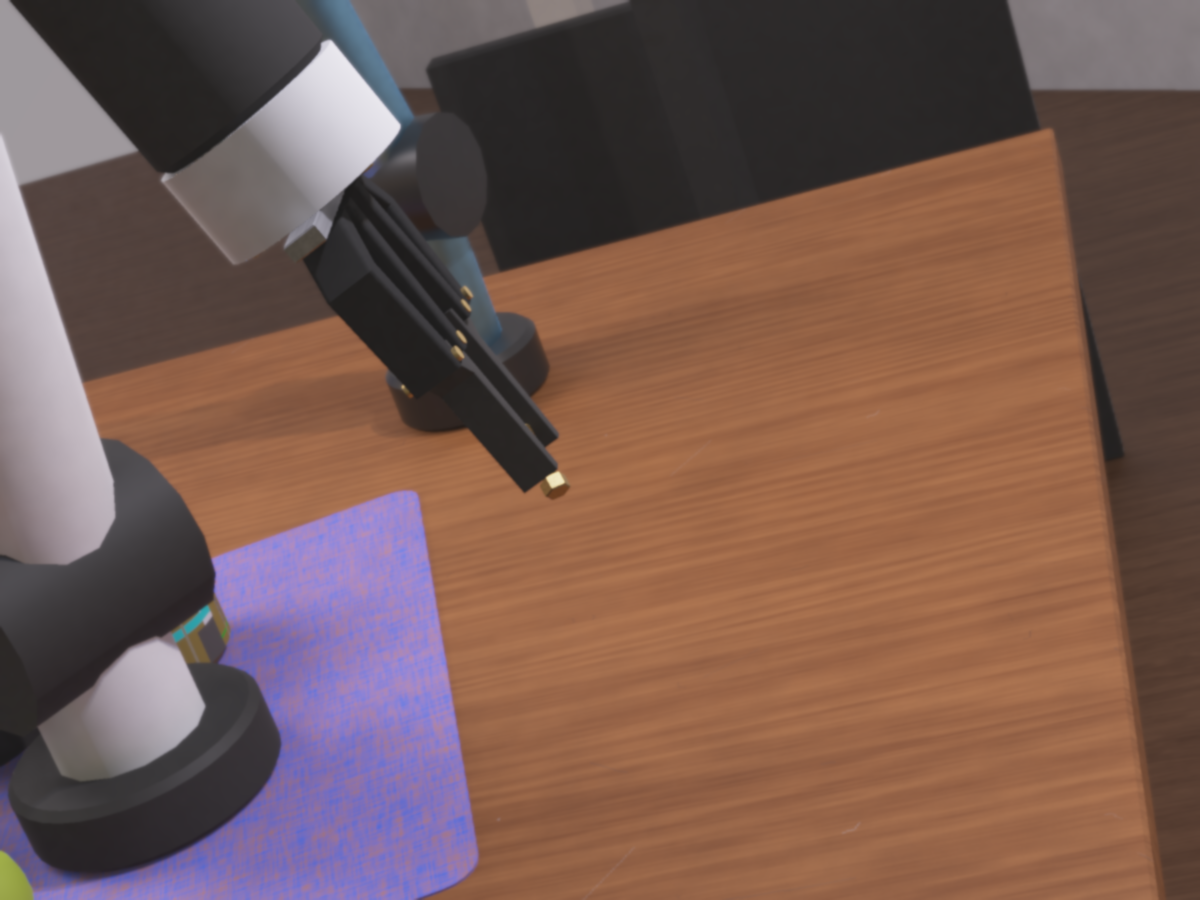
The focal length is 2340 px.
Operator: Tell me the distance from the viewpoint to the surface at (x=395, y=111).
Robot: 132.7 cm
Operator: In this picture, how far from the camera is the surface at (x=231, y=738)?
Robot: 105.6 cm
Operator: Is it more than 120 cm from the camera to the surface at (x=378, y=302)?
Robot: no
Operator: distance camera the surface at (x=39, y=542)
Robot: 100.0 cm
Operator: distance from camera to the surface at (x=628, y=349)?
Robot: 141.5 cm
